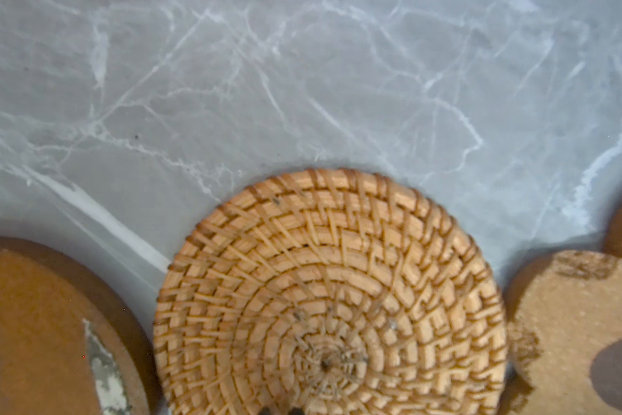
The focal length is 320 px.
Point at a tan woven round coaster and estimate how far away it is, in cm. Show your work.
Pixel: (332, 302)
Endpoints: (154, 335), (506, 348)
Apparent span = sqrt((506 - 154)^2 + (348 - 335)^2) = 352 px
Real span: about 10.3 cm
Distance from the camera = focal length * real span / apparent span = 320 * 10.3 / 352 = 9.4 cm
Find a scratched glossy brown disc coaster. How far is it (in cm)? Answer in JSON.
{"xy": [0, 394], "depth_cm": 10.1}
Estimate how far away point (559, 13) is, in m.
0.083
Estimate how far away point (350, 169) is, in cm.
9.1
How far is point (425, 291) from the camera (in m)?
0.091
